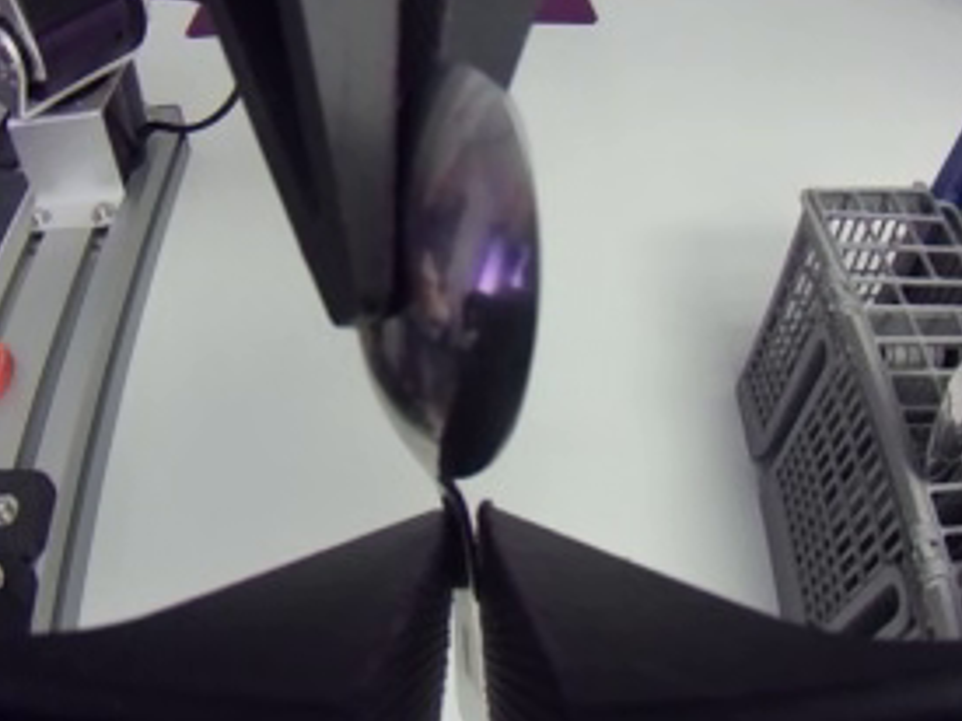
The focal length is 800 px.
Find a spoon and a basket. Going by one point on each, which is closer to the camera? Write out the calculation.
Spoon: at (449, 344), depth ≈ 7.6 cm
Basket: at (932, 285), depth ≈ 25.6 cm
Depths: 7.6 < 25.6
Closer to the camera: spoon
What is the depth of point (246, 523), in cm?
32.0
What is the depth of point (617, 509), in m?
0.330
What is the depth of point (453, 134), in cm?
7.2
